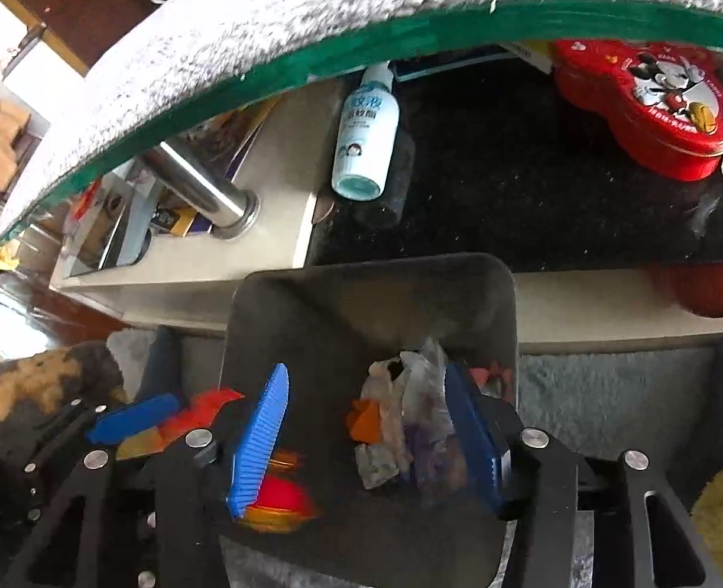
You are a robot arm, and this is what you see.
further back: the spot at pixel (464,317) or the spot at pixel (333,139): the spot at pixel (333,139)
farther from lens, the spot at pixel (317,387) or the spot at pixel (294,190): the spot at pixel (294,190)
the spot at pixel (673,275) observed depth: 251mm
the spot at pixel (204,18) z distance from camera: 128mm
